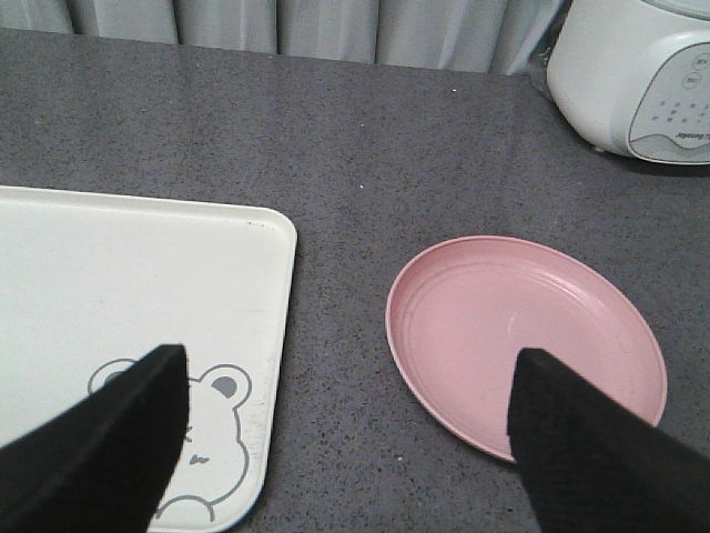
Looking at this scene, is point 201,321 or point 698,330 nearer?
point 201,321

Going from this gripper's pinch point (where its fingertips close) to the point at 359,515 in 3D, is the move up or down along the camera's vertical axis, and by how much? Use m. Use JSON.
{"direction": "down", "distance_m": 0.125}

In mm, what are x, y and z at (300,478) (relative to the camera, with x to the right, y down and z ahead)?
(-32, 138, 334)

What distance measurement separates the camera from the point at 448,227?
0.509 m

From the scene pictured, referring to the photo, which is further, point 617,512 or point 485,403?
point 485,403

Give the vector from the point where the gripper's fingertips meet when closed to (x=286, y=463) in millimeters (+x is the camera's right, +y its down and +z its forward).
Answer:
(-40, 102, 219)

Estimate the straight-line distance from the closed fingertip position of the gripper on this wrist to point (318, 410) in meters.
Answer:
0.259

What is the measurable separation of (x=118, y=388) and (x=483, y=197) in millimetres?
489

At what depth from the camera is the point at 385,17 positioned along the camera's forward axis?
27.69 inches

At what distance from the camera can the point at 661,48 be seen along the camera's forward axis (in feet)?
1.658

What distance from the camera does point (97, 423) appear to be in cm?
8.3

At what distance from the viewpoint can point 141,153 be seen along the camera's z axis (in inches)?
21.48

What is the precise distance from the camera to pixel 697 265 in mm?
503

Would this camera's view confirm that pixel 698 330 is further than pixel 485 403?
Yes

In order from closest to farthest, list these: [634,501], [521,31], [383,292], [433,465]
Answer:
[634,501], [433,465], [383,292], [521,31]

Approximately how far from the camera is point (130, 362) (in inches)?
14.81

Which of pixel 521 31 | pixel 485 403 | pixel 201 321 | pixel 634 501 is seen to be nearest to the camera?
pixel 634 501

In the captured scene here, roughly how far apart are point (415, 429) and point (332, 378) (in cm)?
6.6

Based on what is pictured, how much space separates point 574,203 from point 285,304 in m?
0.320

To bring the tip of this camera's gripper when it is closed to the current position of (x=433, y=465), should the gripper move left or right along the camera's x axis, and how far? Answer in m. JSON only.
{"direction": "right", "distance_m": 0.051}

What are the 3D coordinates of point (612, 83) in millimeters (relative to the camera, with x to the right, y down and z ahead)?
(261, -166, 556)

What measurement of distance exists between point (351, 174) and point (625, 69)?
0.286 m

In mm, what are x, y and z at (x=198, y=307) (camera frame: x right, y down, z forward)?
(-116, 43, 413)

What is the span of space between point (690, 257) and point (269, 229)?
1.269 feet

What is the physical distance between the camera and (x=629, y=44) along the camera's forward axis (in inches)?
20.84

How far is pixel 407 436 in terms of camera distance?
359 millimetres

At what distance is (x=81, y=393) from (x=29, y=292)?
10.2 cm
